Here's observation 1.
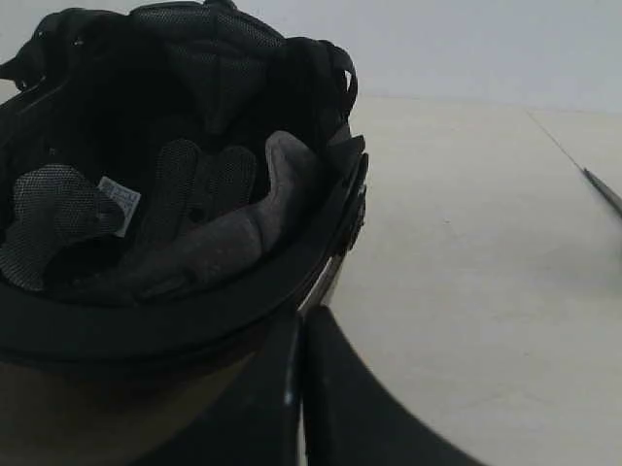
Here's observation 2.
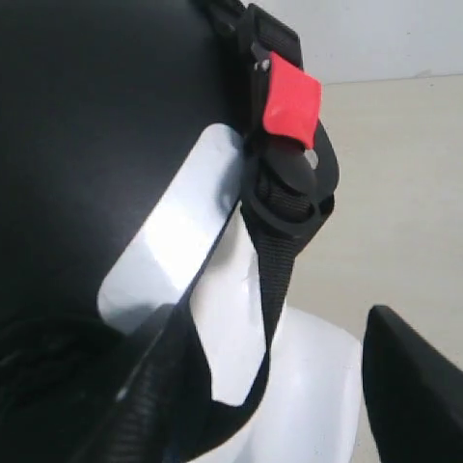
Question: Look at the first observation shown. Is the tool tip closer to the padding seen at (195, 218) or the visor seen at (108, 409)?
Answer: Closest is the visor.

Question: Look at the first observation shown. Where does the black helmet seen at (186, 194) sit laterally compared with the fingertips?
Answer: Best guess: 9.1 cm left.

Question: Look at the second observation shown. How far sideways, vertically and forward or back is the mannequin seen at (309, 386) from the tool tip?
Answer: That's 2.7 cm right, 18.6 cm down and 19.9 cm forward.

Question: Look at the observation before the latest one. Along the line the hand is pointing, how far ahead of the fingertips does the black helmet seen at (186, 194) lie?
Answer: Approximately 24.7 cm.

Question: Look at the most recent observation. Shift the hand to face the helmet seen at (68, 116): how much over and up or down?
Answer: Jog 5.3 cm left and 5.2 cm up.

